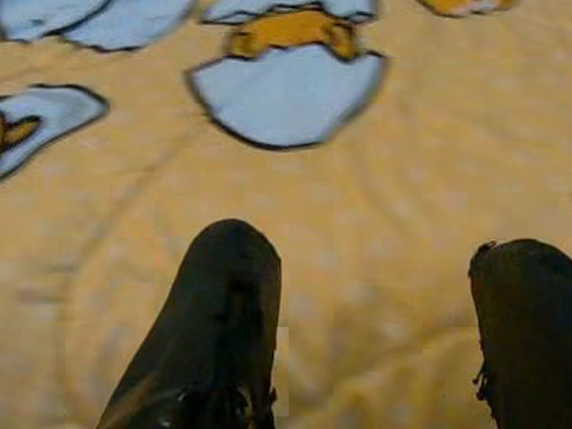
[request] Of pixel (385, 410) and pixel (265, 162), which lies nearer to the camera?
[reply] pixel (385, 410)
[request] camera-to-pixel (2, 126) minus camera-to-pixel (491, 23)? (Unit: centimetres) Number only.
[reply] -7.0
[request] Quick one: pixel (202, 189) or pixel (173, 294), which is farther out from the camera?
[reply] pixel (202, 189)
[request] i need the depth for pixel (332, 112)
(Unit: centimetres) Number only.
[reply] 36.5
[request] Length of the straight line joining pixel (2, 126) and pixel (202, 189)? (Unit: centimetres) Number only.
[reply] 14.2
